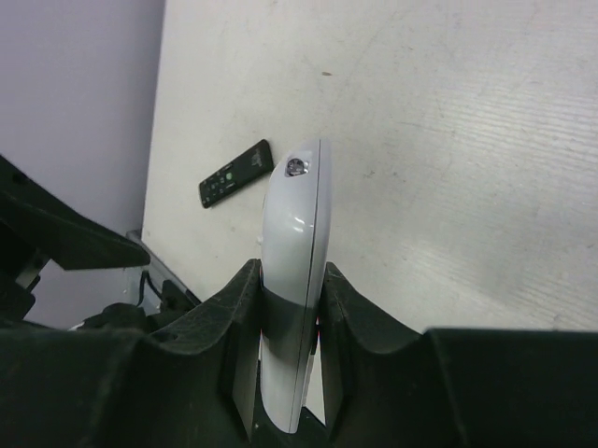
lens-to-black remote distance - 454 mm
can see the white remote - true
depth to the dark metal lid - not in the image
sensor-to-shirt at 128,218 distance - not in this picture
